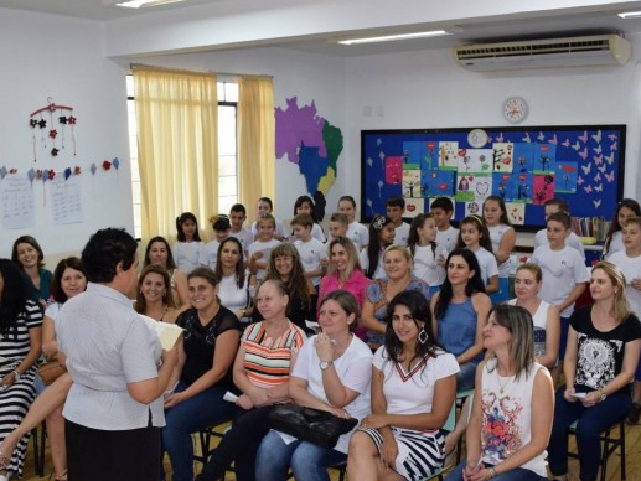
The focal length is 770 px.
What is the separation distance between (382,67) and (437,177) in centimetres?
151

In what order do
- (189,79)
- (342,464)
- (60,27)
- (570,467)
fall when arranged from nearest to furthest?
(342,464) < (570,467) < (60,27) < (189,79)

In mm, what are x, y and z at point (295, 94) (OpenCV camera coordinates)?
(-283, -1645, 8718)

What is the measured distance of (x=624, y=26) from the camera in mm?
7306

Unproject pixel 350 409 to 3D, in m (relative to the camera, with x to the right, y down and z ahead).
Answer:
(0.14, 0.79, 3.57)

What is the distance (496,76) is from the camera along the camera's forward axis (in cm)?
843

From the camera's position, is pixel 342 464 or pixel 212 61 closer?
pixel 342 464

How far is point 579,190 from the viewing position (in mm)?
8036

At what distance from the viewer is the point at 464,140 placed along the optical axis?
8683 millimetres

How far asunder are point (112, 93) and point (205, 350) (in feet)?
11.0

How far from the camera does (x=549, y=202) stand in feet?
21.6

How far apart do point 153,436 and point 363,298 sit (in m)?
2.47

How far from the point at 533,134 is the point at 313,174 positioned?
251cm

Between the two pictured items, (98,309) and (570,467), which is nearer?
(98,309)

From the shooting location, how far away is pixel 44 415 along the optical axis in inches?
162

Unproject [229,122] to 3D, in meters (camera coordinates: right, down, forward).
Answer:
(-0.95, -1.24, 8.03)

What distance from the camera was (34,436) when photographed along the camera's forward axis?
4477mm

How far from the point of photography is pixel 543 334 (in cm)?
408

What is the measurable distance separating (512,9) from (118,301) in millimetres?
3055

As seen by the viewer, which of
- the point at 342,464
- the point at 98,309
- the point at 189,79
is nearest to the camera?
the point at 98,309

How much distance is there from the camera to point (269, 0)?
5425 millimetres

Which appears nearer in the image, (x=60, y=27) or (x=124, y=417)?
(x=124, y=417)

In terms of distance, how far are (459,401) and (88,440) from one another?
251cm
